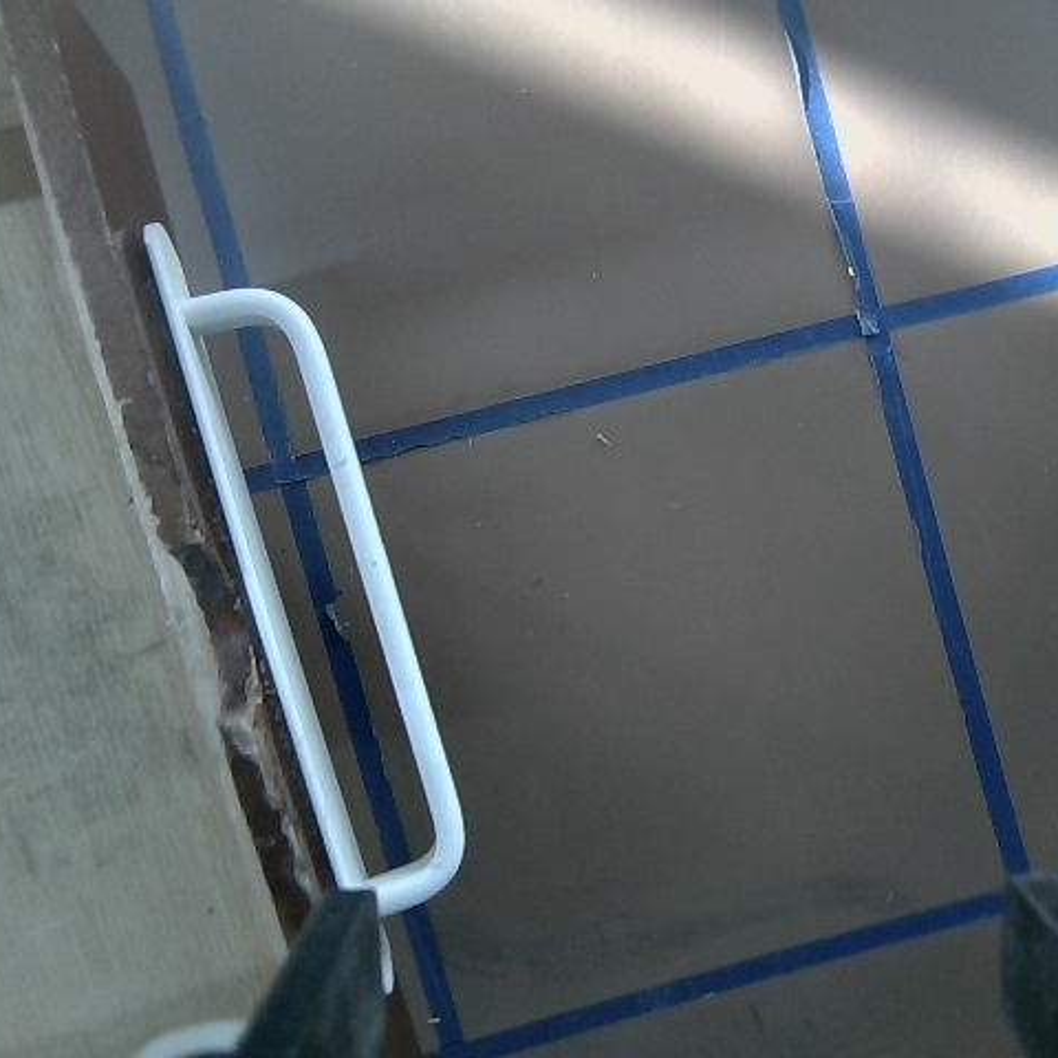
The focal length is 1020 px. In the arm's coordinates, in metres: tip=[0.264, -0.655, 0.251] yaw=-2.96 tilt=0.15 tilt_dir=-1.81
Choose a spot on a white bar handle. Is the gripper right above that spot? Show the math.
White bar handle: pixel (223, 309)
Going straight down, the gripper lands at: (609, 700)
Error right in the picture ≈ -0.099 m
Error up in the picture ≈ 0.118 m
Picture right, in the arm's axes = (cos(yaw), sin(yaw)) = (cos(-2.96), sin(-2.96)) = (-0.984, -0.181)
Picture up, in the arm's axes = (-sin(yaw), cos(yaw)) = (0.181, -0.984)
Move = error right × picture right + error up × picture up = -0.099 × (-0.984, -0.181) + 0.118 × (0.181, -0.984) = (0.119, -0.098) m
New position = tip + move = (0.264, -0.655) + (0.119, -0.098) = (0.383, -0.753) m
Length of the move = √(0.119² + (-0.098)²) = 0.154 m
Lined up (within 0.02 m)? 0.154 ≥ 0.02, so no
